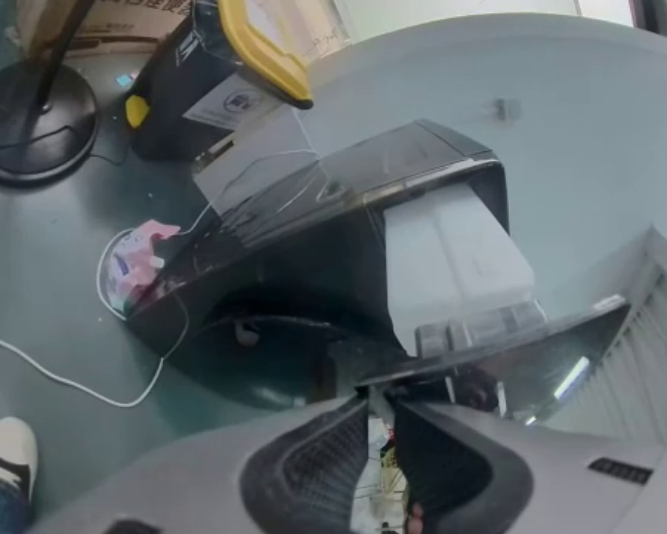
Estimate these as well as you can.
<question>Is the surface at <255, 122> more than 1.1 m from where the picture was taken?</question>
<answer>no</answer>
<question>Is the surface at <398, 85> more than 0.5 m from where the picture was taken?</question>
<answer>yes</answer>
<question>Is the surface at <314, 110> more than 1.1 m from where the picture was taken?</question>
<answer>no</answer>
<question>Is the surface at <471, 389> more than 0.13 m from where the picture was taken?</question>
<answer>no</answer>
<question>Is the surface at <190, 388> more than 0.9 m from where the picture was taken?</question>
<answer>no</answer>
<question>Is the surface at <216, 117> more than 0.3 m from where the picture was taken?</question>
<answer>yes</answer>
